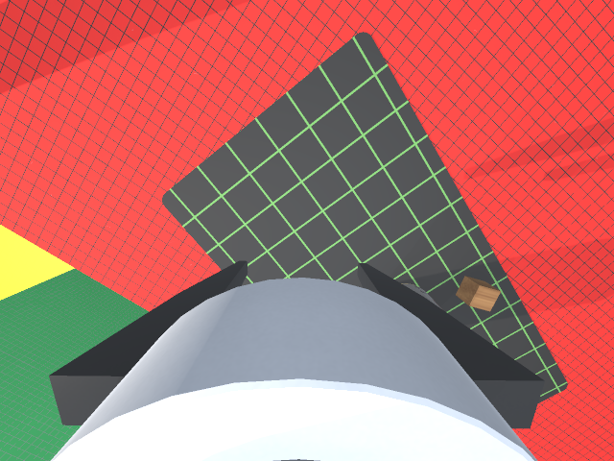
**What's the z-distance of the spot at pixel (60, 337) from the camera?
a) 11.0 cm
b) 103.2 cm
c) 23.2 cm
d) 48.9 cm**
d) 48.9 cm

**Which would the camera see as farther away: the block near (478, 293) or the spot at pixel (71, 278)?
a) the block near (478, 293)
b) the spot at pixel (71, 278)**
b) the spot at pixel (71, 278)

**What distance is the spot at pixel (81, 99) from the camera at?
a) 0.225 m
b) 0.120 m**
a) 0.225 m

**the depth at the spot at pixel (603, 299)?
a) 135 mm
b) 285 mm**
b) 285 mm

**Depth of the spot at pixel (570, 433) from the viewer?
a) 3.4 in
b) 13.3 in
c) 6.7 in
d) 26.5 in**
b) 13.3 in

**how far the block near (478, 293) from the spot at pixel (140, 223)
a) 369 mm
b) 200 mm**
a) 369 mm

